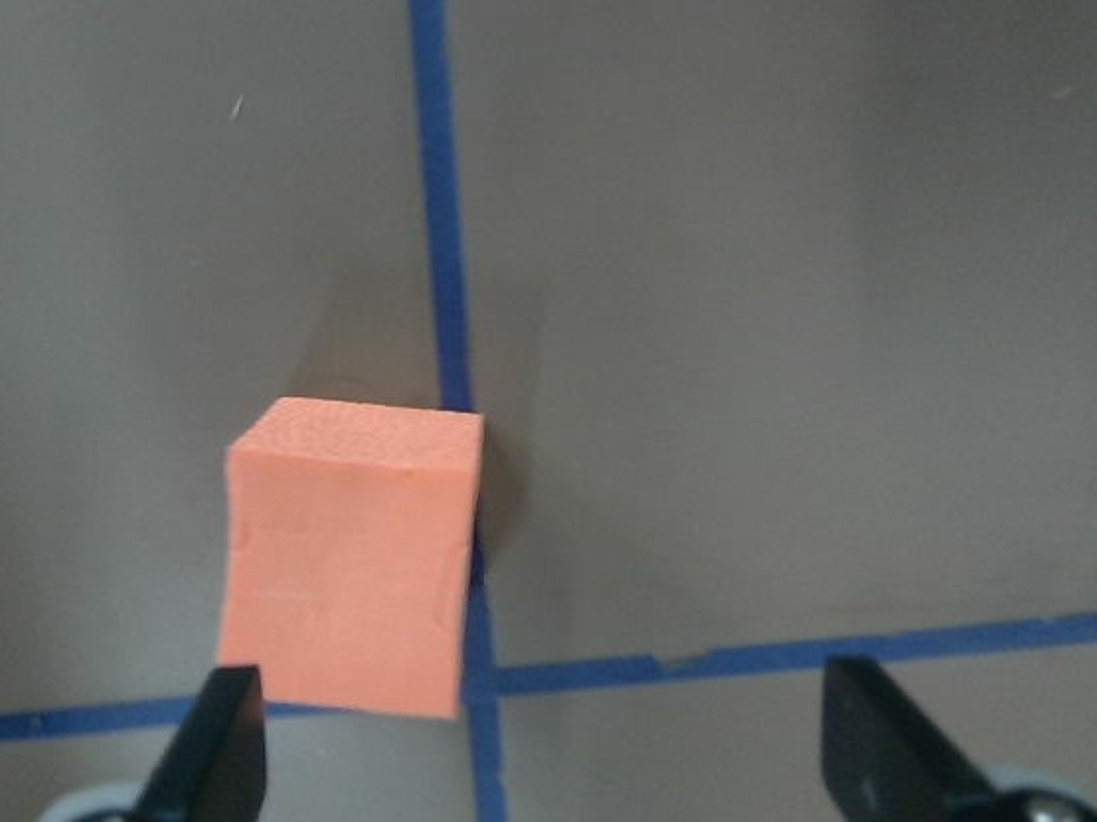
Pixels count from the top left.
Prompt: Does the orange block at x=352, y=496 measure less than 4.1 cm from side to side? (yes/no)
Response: no

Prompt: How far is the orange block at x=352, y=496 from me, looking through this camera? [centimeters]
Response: The depth is 21.3 cm.

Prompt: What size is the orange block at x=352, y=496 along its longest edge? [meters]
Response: Around 0.080 m, longest side.

